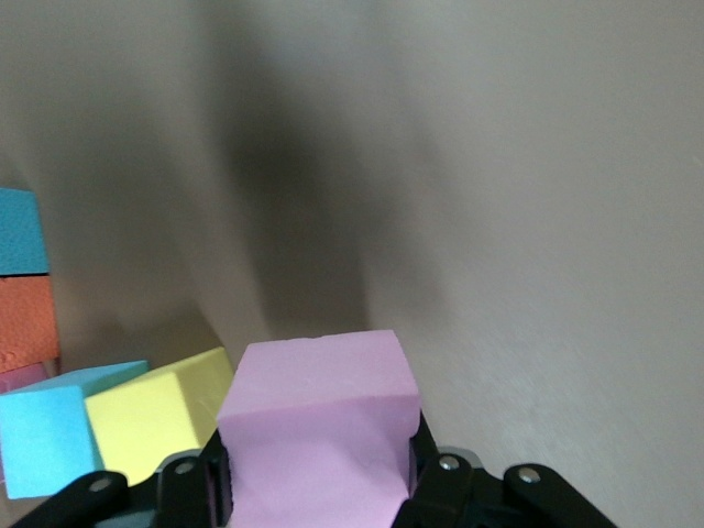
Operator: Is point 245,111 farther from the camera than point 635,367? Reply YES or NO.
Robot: YES.
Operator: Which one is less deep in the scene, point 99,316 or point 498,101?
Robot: point 498,101
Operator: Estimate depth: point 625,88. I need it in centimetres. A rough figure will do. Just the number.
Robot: 24
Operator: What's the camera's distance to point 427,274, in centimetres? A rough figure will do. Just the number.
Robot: 26
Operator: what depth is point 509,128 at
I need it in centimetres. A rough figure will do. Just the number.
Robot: 26
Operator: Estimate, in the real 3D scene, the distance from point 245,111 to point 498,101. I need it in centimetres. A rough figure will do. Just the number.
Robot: 16
